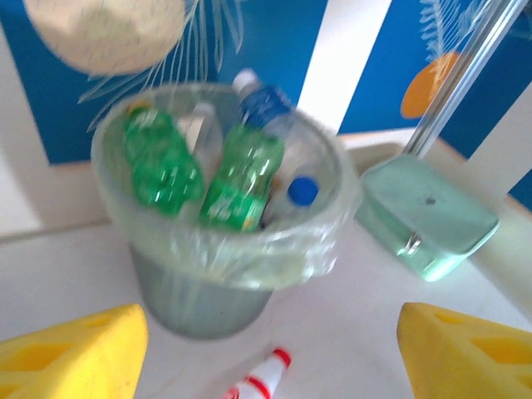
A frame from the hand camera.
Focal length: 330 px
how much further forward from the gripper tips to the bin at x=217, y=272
15.4 centimetres.

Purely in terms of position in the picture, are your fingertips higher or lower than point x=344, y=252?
Lower.

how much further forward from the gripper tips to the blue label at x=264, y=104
32.9 centimetres.

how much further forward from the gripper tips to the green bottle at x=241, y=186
22.1 centimetres.

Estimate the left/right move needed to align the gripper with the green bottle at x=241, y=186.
Left: 2.7 centimetres.

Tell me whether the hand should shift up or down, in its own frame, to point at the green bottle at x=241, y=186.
Down.

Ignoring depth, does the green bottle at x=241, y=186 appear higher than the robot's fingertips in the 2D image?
Yes.

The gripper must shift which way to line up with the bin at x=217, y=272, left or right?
Left.

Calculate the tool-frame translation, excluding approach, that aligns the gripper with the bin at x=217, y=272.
Left: 4.4 centimetres and down: 10.4 centimetres.

